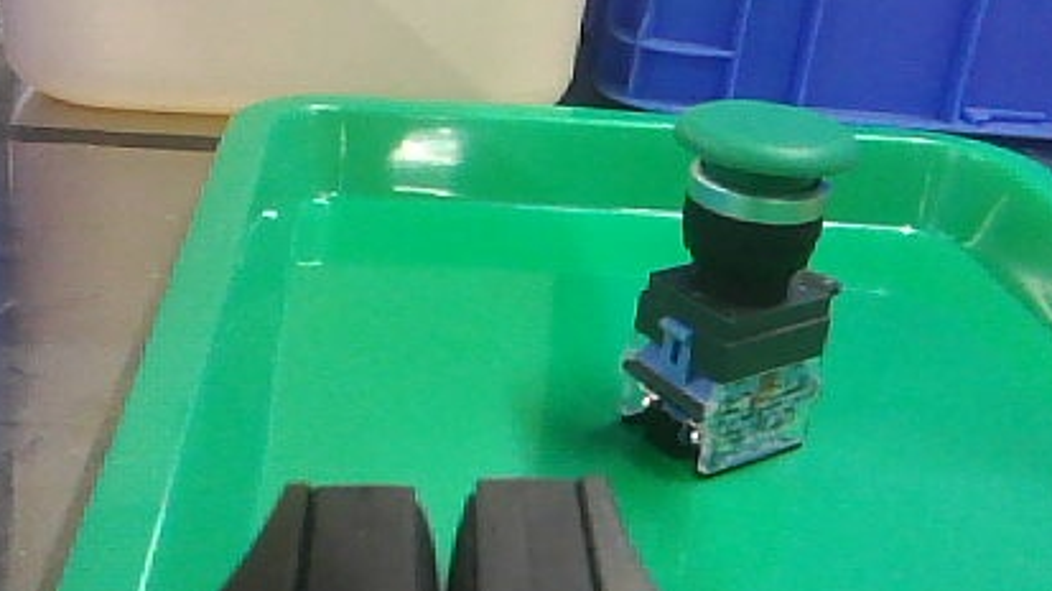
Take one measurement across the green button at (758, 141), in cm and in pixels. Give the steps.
True size ≈ 3.6 cm
Edge pixels: (675, 132), (857, 152)
Apparent size = √((857 - 675)² + (152 - 132)²) = 183 px
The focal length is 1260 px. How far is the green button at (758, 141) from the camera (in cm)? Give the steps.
Distance = focal length · true size / apparent size = 1260 · 3.6 / 183 = 24.8 cm
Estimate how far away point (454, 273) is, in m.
0.364
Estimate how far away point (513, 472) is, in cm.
27.4
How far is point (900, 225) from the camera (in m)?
0.420
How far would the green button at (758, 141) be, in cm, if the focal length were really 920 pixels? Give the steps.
Distance = focal length · true size / apparent size = 920 · 3.6 / 183 = 18.1 cm
